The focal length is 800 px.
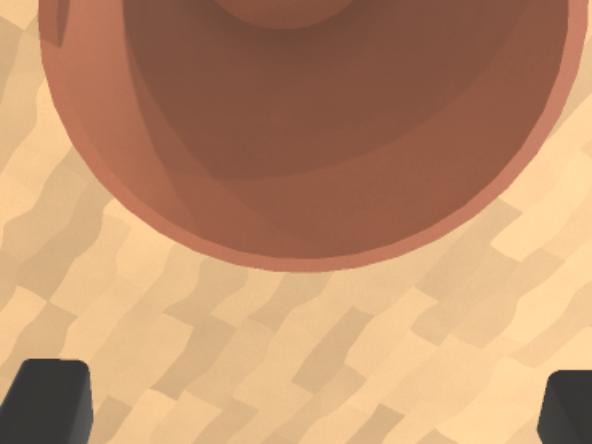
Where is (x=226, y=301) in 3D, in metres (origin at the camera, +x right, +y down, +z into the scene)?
(-0.025, 0.028, 0.280)

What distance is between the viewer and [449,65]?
0.551 ft

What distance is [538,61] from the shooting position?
138 millimetres

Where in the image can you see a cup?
(312, 15)

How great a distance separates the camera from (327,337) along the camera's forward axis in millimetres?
290

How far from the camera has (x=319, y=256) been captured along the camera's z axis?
14.8cm

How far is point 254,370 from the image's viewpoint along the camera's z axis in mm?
296

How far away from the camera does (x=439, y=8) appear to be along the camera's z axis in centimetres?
17.8

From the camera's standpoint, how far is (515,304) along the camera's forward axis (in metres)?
0.29

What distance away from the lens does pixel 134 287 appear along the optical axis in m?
0.28
